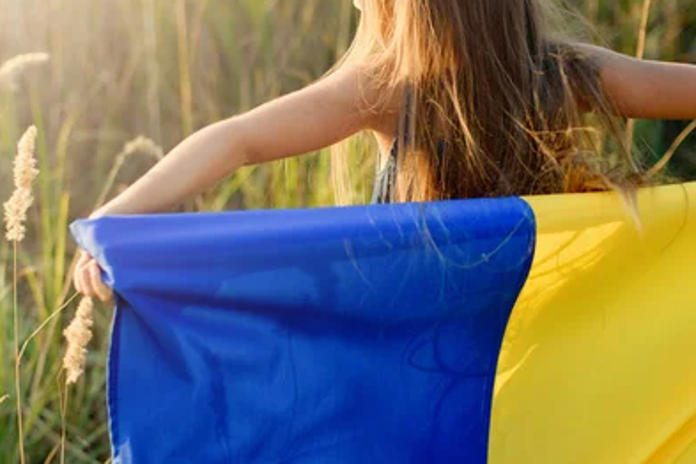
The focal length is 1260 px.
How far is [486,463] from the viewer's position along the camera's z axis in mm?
1727

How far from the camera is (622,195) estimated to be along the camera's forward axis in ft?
5.63

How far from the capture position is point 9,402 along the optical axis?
2.49m

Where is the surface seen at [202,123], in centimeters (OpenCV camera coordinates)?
(-39, -29, 342)

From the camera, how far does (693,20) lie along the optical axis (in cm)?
358

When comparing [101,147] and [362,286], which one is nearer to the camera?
[362,286]

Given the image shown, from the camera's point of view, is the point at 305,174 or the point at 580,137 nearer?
the point at 580,137

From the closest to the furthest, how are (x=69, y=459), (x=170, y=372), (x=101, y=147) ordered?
(x=170, y=372), (x=69, y=459), (x=101, y=147)

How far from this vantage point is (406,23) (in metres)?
1.82

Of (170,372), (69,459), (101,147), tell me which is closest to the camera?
(170,372)

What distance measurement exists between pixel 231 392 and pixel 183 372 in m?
0.07

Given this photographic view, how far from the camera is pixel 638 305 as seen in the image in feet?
5.81

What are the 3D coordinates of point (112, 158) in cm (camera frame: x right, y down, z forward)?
(-63, -20, 339)

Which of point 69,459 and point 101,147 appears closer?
point 69,459

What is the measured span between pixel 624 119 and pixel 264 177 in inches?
49.7

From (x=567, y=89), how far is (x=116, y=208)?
67 cm

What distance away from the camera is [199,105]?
344 cm

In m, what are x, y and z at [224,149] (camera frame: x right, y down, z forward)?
(-0.17, -0.11, 1.70)

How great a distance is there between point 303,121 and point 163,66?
1819 mm

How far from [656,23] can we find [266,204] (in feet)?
4.34

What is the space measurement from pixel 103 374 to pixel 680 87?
1.48m

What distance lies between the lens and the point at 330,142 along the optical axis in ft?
6.01

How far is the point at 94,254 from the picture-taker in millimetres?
1550
